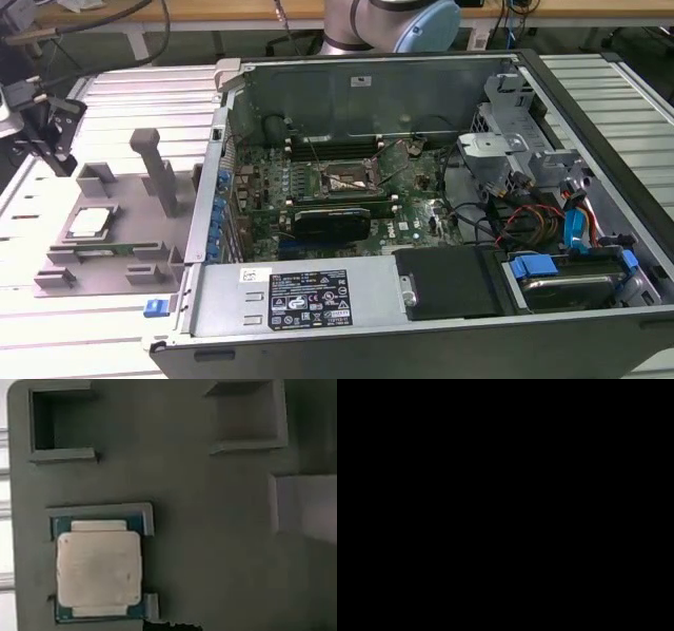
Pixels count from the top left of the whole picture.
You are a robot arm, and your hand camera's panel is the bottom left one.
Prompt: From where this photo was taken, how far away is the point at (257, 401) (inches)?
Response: 10.7

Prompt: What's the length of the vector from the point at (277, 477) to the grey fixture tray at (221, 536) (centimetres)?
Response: 4.4

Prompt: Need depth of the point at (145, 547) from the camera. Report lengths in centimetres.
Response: 28.3

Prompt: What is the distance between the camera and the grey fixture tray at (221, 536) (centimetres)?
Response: 28.7

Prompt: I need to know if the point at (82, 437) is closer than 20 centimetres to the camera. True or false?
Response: false

